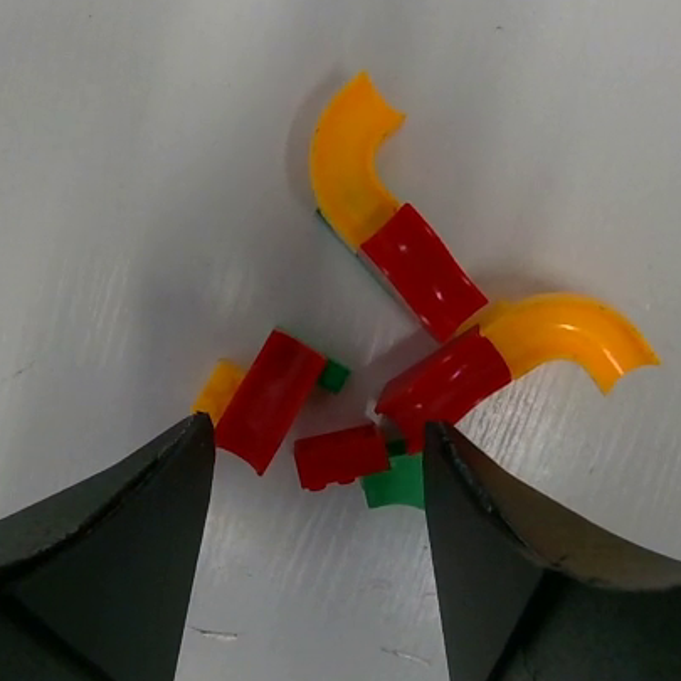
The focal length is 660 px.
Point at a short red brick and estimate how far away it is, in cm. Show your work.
Location: (342, 454)
Opposite edges: (298, 467), (387, 447)
Size in the image = √((387 - 298)² + (467 - 447)²) = 91 px
Actual size ≈ 2.4 cm
Depth = focal length × actual size / size in the image = 660 × 2.4 / 91 = 17.4 cm
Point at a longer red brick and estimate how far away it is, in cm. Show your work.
Location: (268, 401)
Opposite edges: (236, 454), (302, 343)
Size in the image = √((302 - 236)² + (454 - 343)²) = 129 px
Actual size ≈ 3.2 cm
Depth = focal length × actual size / size in the image = 660 × 3.2 / 129 = 16.4 cm
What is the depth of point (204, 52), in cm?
17.2
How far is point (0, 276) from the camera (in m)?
0.17
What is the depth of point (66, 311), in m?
0.18
